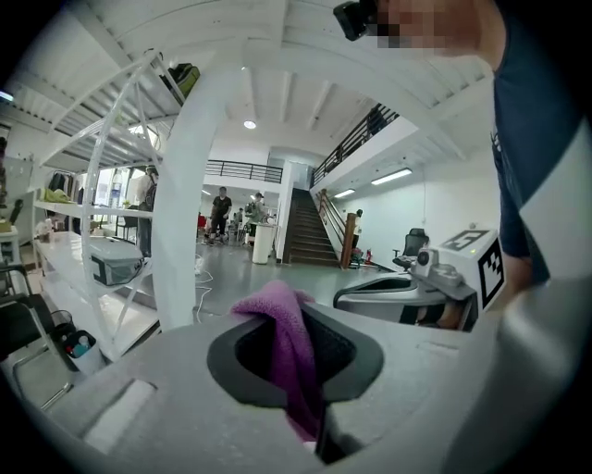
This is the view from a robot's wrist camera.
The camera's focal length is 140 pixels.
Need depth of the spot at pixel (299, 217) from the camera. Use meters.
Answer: 4.31 m
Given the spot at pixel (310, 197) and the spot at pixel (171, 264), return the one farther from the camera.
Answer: the spot at pixel (310, 197)
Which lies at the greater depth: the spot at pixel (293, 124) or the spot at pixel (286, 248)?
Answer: the spot at pixel (293, 124)
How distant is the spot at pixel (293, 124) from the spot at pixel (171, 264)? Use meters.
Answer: 7.47 m
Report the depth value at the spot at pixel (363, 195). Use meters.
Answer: 4.33 m
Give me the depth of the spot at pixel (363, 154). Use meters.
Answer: 2.54 m
